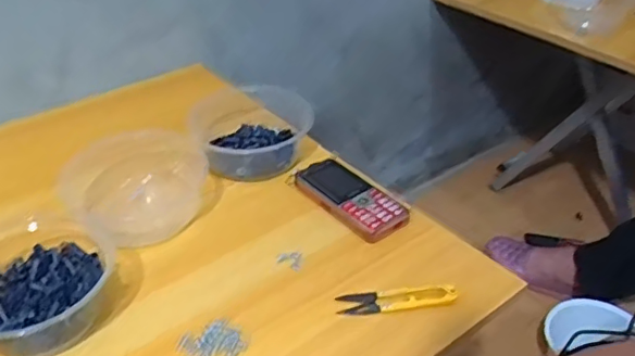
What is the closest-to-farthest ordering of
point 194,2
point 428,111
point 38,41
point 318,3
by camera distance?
point 38,41 → point 194,2 → point 318,3 → point 428,111

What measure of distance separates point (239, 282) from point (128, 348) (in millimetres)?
113

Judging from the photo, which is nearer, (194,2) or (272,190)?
(272,190)

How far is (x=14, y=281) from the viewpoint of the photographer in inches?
20.93

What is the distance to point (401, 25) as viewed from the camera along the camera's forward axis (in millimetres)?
1202

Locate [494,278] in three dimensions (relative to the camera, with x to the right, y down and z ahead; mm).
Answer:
(163, 93, 558)

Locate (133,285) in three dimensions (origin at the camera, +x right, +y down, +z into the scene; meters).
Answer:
(-0.171, 0.100, 0.563)

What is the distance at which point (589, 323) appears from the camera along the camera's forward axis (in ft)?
3.417

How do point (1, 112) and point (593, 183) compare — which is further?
point (593, 183)

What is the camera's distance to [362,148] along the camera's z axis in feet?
4.369

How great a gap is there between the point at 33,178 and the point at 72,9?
0.733ft

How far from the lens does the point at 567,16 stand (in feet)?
3.503

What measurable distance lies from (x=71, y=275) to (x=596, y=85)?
98.5cm

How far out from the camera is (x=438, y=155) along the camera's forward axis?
1474 mm

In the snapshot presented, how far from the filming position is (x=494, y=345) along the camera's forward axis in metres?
1.122

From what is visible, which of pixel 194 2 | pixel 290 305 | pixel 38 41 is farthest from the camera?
pixel 194 2

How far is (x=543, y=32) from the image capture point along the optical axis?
3.392 feet

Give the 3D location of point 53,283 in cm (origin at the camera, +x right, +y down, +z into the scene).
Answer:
(-23.0, 9.3, 53.0)

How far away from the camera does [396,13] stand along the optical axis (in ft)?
3.871

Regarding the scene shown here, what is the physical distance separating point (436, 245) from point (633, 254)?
613 mm

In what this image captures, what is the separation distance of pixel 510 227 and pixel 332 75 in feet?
2.039

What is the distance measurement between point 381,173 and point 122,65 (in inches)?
27.72

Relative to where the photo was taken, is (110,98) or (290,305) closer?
(290,305)
